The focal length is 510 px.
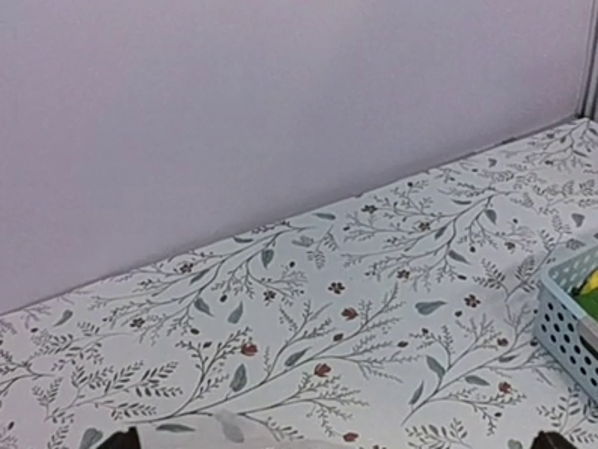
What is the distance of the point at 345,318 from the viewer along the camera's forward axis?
50.2 cm

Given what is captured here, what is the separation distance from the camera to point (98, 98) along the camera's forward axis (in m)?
0.474

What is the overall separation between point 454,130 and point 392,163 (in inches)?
4.55

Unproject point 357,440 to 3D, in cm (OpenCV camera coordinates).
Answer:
(4.6, 17.7, 39.3)

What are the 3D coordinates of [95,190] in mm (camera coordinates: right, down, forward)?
(-218, -35, 522)

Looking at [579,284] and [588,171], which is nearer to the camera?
[579,284]

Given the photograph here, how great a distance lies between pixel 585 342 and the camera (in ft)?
1.235

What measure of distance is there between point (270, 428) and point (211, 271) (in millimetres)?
214

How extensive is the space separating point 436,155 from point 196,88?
380 millimetres

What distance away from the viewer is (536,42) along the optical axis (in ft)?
2.339

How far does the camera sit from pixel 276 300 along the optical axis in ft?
1.742

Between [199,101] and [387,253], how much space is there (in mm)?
267

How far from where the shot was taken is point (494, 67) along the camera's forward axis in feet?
2.283

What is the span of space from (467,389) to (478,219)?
0.256 metres

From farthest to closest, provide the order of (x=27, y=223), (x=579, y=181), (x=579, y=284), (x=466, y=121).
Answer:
(x=466, y=121) > (x=579, y=181) > (x=27, y=223) > (x=579, y=284)

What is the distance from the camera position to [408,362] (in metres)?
0.451

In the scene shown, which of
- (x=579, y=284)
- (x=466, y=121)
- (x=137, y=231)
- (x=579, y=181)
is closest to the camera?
(x=579, y=284)

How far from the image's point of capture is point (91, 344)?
49.5 cm

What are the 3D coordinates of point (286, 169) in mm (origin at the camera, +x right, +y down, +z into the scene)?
(-15, -67, 623)

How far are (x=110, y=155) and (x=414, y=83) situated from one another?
0.390 meters

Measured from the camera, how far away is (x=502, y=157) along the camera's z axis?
0.725 metres

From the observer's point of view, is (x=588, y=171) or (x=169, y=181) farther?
(x=588, y=171)

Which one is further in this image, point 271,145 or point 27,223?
point 271,145
